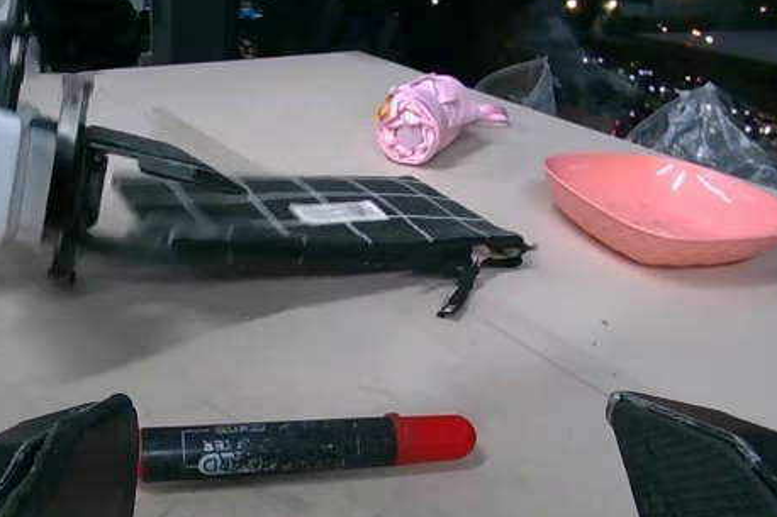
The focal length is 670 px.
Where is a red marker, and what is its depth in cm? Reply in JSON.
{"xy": [309, 446], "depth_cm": 23.1}
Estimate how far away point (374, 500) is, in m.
0.23
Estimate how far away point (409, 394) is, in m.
0.28
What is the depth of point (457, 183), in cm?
49.0
